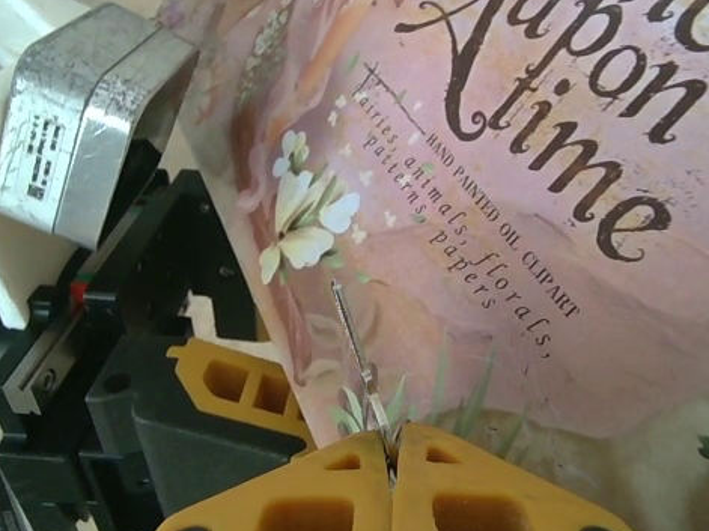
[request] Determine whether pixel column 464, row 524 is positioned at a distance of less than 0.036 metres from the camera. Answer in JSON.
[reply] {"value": false}
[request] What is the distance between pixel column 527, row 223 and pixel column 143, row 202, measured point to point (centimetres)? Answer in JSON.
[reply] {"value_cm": 13.5}
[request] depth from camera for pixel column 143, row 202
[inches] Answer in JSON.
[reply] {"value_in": 7.4}
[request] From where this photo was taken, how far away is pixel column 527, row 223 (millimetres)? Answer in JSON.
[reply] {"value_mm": 92}
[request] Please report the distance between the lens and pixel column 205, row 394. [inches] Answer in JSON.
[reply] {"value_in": 5.3}
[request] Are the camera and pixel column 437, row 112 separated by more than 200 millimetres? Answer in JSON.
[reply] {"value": false}
